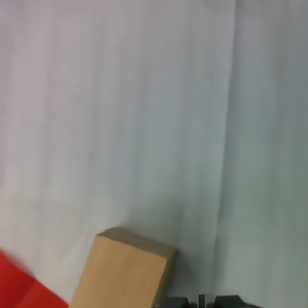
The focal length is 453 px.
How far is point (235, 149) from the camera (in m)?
0.39
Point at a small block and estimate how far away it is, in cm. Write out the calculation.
Location: (124, 276)
Edge pixels: (85, 265), (161, 293)
Size in pixels = sqrt((161 - 85)**2 + (293 - 265)**2) = 81 px
Actual size ~ 6.1 cm
Distance from the camera = focal length * actual size / size in pixels = 453 * 6.1 / 81 = 34.1 cm
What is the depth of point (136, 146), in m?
0.40
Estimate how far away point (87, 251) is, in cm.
39.7
